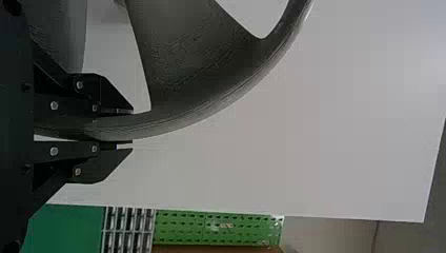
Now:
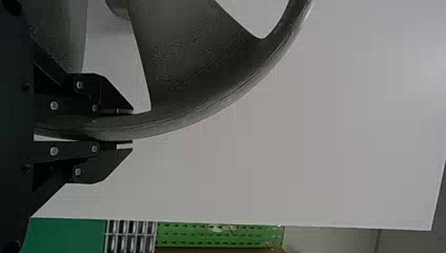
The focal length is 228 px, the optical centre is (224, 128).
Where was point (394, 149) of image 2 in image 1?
[388, 141]
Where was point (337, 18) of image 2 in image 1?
[331, 12]
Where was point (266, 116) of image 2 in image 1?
[262, 107]
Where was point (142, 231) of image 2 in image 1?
[139, 228]
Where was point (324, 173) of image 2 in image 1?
[319, 164]
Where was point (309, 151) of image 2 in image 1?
[304, 142]
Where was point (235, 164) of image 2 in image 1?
[231, 154]
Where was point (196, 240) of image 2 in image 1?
[193, 238]
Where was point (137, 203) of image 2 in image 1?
[134, 191]
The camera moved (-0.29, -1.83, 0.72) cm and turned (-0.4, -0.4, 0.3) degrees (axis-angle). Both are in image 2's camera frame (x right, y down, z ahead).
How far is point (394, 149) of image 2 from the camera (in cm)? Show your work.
Same point in image 1: (388, 141)
Lens distortion: small
Corrected for the turn = (388, 141) rotated by (0.4, 0.4, -0.3) degrees = (390, 139)
Disparity in y = 139 - 149 = -10 px
Pixels from centre = 139 - 128 = 11 px
Depth = (focal length × move down - pixels from centre × move ahead) / disparity = (228 × (-1.83) - 11 × 0.72) / (-10) = (-417.24 - 7.92) / (-10) = -425.16 / (-10) = 42.5 cm
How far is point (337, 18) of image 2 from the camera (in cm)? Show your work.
Same point in image 1: (331, 12)
Lens distortion: small
Corrected for the turn = (331, 12) rotated by (0.4, 0.4, -0.3) degrees = (333, 9)
Disparity in y = 9 - 18 = -9 px, too small to triangulate
Depth by eye ≈ 37.0 cm
